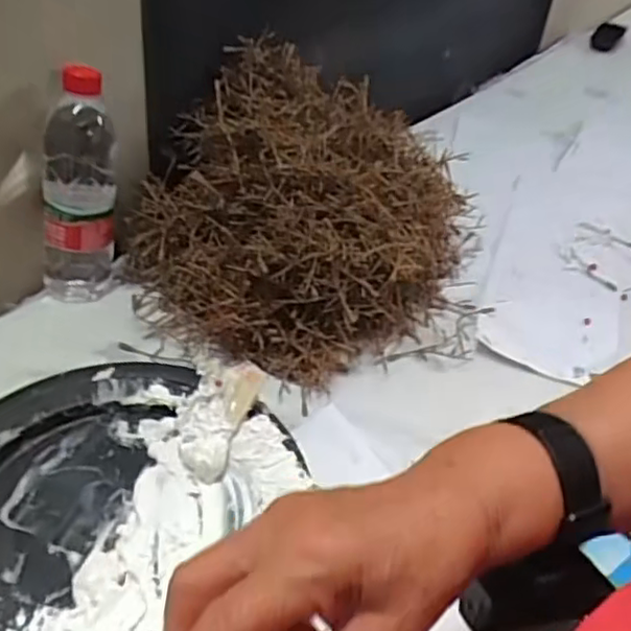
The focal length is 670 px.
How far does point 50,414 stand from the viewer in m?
0.516

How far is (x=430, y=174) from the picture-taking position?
74.0cm

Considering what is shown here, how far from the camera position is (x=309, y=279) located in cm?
60.9

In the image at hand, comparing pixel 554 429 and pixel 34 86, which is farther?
pixel 34 86

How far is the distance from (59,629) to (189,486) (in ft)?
0.401

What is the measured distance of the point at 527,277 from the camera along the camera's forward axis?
77.5 cm

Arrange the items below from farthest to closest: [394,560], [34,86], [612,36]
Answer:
[612,36] > [34,86] > [394,560]

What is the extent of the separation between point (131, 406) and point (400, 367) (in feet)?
0.854

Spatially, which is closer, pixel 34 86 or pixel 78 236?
pixel 34 86

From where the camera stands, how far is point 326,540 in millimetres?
248

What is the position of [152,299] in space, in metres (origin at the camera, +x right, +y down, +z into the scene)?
(-0.153, -0.015, 0.627)

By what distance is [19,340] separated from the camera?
607 millimetres

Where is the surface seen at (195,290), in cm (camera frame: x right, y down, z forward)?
(-11.0, -2.3, 61.7)

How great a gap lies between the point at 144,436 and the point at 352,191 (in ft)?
0.981

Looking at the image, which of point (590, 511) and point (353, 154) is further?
point (353, 154)

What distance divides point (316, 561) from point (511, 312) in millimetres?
531

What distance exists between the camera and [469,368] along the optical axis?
65.4 centimetres

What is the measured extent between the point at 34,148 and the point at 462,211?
46.5cm

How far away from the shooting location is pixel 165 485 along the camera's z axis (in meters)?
0.488

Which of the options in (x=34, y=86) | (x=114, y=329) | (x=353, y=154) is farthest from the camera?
(x=353, y=154)

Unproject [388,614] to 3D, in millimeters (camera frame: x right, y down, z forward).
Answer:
(27, 111, 250)

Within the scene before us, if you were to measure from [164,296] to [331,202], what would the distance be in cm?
18.2

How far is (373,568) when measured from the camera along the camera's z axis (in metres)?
0.246
